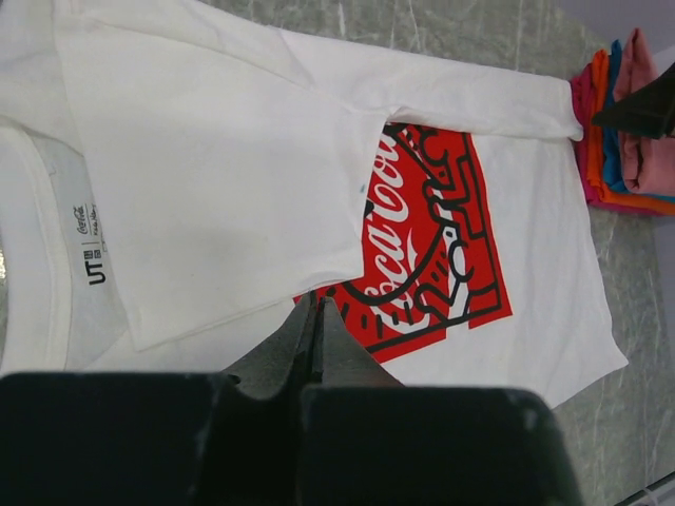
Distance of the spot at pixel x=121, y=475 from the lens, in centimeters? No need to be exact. 3
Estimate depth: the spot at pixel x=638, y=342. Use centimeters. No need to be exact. 61
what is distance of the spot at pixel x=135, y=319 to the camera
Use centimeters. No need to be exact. 25
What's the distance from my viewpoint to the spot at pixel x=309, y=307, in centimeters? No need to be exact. 13
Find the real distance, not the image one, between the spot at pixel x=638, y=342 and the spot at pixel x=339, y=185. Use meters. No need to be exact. 0.56
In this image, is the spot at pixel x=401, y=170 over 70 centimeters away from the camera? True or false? false
